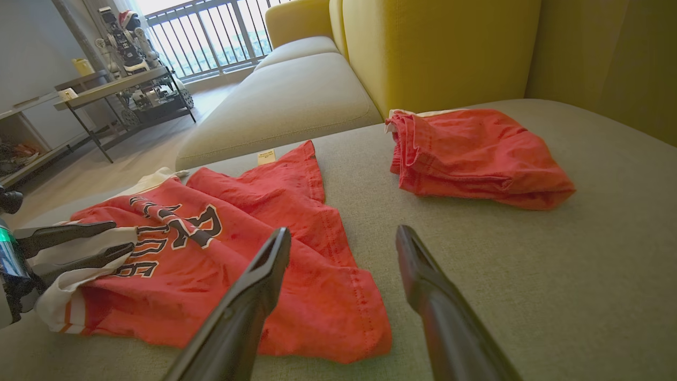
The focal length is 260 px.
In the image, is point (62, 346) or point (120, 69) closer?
point (62, 346)

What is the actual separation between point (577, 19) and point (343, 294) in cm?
58.8

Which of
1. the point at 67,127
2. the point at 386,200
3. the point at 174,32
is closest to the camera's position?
the point at 386,200

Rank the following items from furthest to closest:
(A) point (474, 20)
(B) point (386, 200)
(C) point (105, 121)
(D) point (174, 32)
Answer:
(D) point (174, 32)
(C) point (105, 121)
(A) point (474, 20)
(B) point (386, 200)

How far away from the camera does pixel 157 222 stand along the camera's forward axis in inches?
12.35

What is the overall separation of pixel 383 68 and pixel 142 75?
1948mm

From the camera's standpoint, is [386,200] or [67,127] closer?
[386,200]

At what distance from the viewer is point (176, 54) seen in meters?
3.371

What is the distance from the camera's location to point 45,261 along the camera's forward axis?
258mm

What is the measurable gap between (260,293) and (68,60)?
3.819 meters

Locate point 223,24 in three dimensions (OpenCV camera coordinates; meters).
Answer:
(-1.409, -2.036, 3.239)

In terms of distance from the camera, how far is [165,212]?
0.309 meters

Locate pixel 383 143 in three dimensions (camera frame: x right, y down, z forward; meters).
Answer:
(0.067, -0.068, 0.393)

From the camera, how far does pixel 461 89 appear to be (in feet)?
1.877

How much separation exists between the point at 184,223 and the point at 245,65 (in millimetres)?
3802

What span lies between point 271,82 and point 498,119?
0.969 metres

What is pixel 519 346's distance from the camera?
16.4cm

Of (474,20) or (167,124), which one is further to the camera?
(167,124)

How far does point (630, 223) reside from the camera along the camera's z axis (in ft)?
0.697

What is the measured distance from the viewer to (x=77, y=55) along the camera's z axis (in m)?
2.602

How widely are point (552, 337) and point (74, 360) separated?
365mm

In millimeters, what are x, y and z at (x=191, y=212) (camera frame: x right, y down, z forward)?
(-174, 26, 316)

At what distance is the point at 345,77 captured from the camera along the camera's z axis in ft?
3.040
